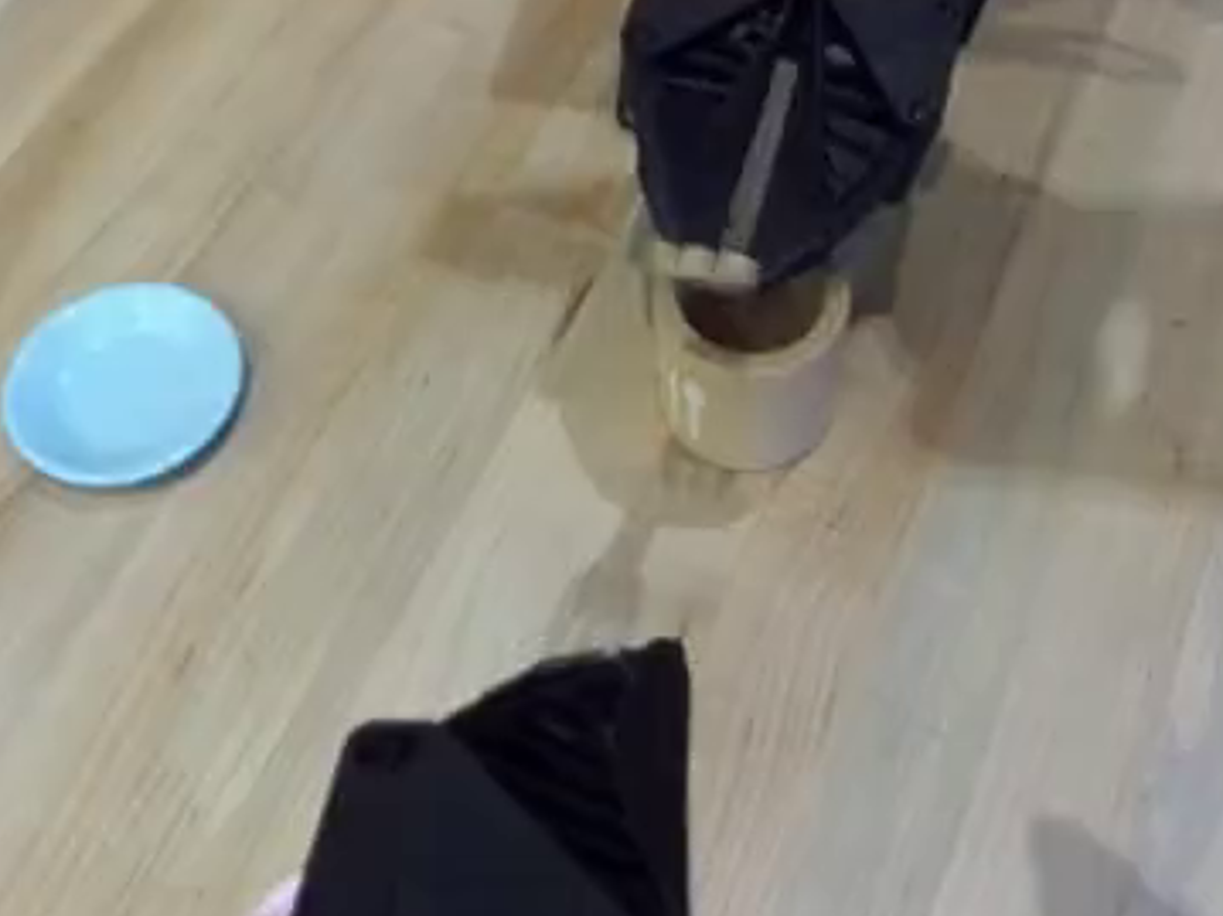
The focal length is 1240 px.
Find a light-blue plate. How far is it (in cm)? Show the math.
Location: (131, 369)
Edge pixels: (5, 384), (243, 384)
Span in the image = 243 - 5 = 238 px
Real span ≈ 8.0 cm
Distance = focal length * real span / span in the image = 1240 * 8.0 / 238 = 41.7 cm
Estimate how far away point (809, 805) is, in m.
0.361
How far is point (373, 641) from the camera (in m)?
0.385
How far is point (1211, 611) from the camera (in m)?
0.384
